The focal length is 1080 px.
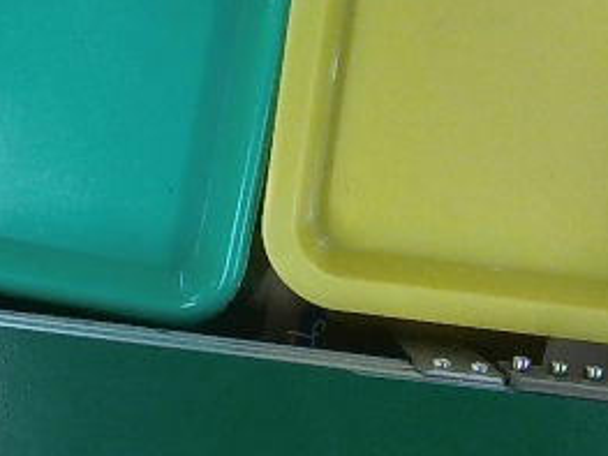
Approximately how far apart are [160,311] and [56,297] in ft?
0.149

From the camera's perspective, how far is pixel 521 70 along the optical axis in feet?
1.585

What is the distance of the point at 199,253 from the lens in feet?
1.564

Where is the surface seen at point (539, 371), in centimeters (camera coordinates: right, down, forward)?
(9.2, 5.7, 43.4)

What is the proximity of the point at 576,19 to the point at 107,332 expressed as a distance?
9.50 inches

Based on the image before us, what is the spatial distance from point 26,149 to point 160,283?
85 mm

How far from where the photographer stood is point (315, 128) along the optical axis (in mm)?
459

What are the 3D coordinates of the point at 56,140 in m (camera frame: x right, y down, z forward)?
(-0.110, -0.039, 0.473)

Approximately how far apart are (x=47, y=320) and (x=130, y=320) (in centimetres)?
5.6

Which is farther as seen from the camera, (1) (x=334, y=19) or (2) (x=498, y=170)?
(2) (x=498, y=170)

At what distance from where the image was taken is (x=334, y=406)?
42.2 centimetres

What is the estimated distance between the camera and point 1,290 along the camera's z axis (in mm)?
455

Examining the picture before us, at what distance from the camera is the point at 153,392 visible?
1.368 feet

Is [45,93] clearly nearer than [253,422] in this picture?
No

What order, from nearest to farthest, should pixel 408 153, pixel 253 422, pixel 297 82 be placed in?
pixel 253 422 < pixel 297 82 < pixel 408 153

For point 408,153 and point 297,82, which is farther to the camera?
point 408,153

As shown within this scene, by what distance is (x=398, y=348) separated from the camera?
468 millimetres

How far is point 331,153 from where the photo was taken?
0.480 metres

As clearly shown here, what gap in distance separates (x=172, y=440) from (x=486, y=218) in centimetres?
17.3

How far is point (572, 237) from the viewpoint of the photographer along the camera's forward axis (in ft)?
1.616

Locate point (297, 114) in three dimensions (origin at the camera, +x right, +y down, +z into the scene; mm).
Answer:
(-3, -47, 450)

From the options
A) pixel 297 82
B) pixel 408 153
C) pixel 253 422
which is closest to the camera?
pixel 253 422

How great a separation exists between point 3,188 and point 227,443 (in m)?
0.156
